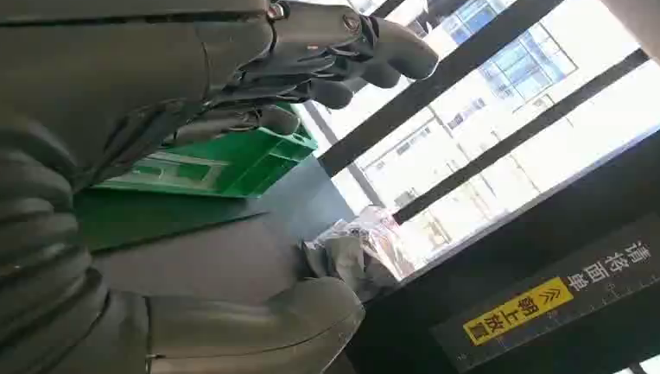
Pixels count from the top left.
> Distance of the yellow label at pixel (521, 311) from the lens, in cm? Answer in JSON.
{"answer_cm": 36}
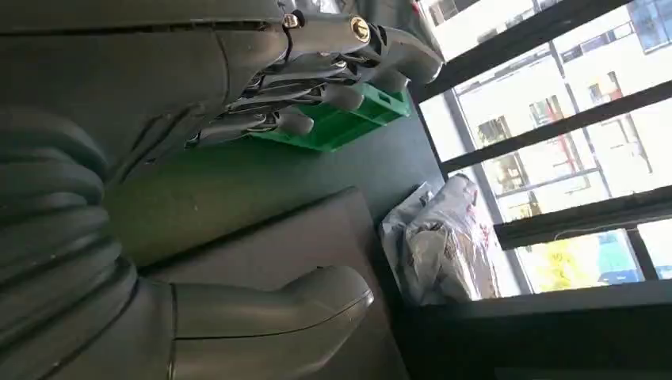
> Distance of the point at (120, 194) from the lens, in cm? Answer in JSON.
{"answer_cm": 23}
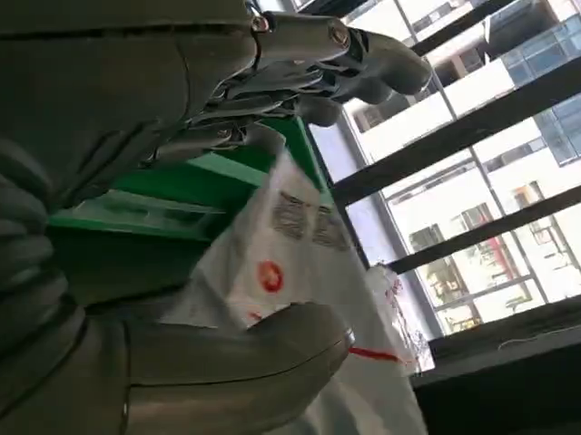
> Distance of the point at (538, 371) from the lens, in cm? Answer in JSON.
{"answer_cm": 30}
